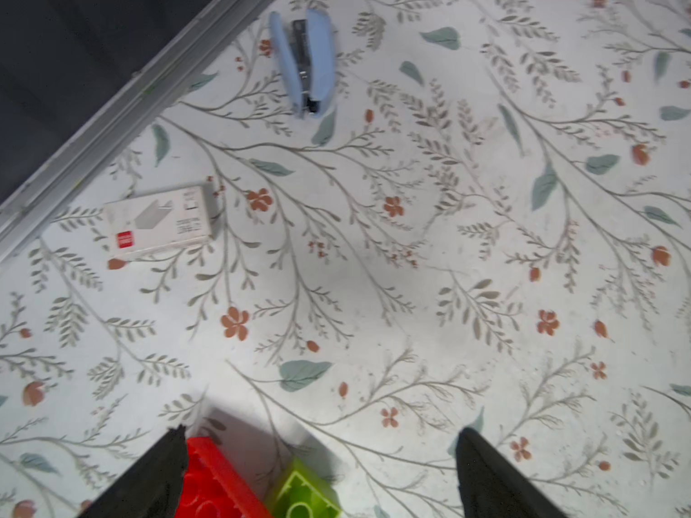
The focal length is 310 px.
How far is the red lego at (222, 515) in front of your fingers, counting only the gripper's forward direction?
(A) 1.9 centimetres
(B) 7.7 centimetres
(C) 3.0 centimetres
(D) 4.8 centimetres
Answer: A
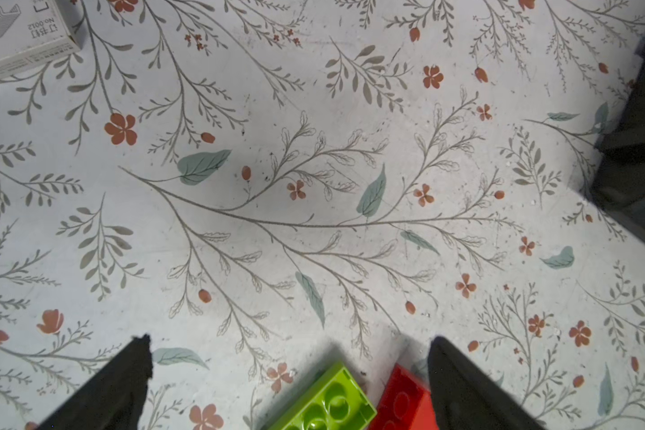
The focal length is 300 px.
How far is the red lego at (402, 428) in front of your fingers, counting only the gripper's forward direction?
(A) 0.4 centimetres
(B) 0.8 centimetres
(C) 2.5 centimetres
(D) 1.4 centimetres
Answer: C
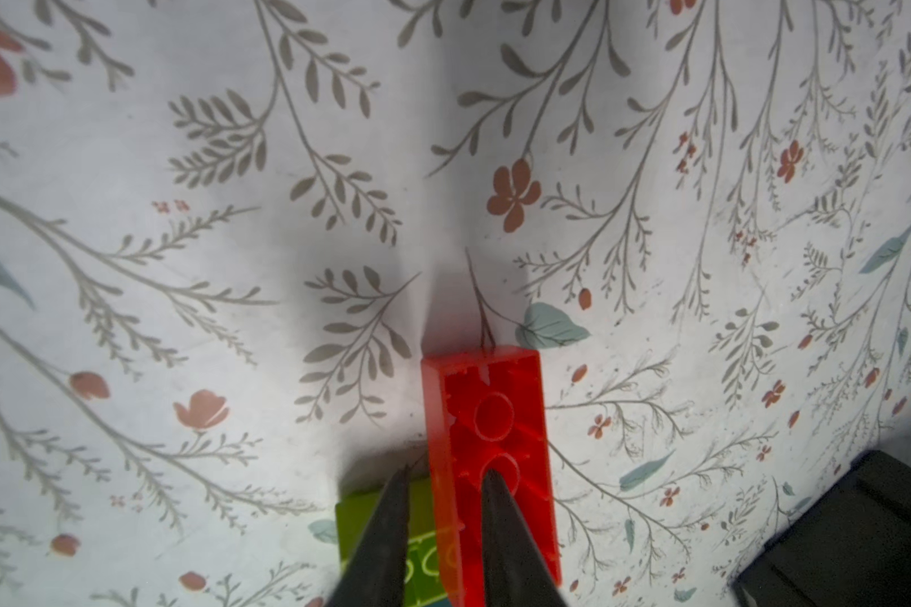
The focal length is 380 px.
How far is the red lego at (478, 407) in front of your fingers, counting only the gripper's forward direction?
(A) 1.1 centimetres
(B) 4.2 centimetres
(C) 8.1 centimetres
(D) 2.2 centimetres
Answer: D
